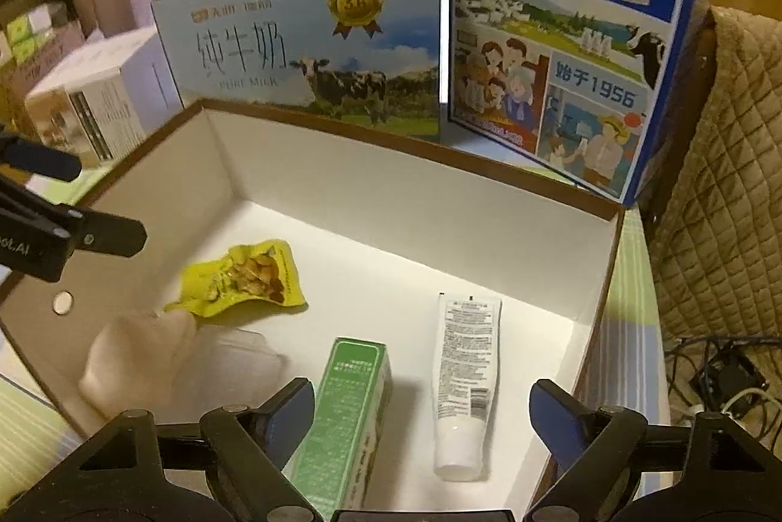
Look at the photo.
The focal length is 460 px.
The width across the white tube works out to four centimetres.
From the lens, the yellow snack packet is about thirty-four centimetres away.
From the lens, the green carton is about twenty-two centimetres away.
